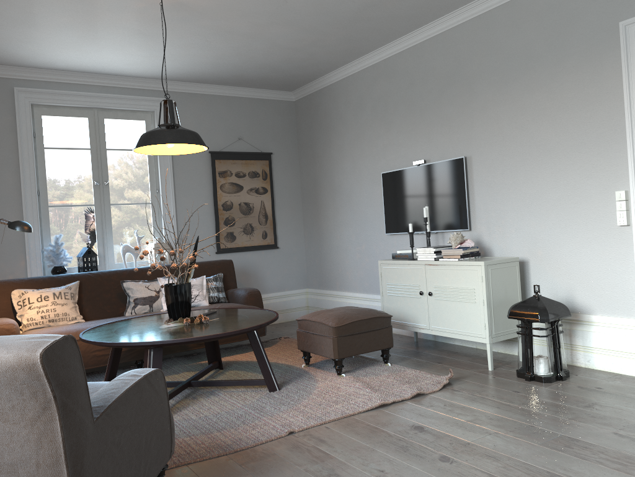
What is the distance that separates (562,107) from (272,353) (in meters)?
3.00

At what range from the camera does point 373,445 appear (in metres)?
2.64

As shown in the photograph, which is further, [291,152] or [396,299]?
[291,152]

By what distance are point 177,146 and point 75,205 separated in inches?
79.1

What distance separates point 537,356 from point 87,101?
4632 millimetres

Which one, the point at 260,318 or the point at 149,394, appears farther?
the point at 260,318

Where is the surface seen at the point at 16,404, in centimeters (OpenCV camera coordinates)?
(-85, 47, 155)

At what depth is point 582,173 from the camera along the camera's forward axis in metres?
3.70

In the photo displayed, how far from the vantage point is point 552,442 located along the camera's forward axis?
253 cm

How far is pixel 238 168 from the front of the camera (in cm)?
625

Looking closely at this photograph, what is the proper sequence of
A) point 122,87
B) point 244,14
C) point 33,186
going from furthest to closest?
point 122,87 → point 33,186 → point 244,14

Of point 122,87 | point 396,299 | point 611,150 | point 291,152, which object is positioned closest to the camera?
point 611,150

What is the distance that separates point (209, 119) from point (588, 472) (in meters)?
5.05

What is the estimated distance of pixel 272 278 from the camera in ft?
21.3

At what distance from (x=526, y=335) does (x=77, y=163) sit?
14.3 ft

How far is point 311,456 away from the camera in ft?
8.40

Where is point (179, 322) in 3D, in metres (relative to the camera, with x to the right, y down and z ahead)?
(-0.91, 0.58, 3.64)

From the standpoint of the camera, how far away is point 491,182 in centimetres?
433

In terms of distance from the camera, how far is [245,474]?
7.93ft

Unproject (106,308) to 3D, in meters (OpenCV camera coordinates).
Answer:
(-1.86, 0.65, 4.84)

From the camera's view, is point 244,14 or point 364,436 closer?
point 364,436

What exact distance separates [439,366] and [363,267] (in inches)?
75.3

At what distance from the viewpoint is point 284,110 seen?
21.8ft
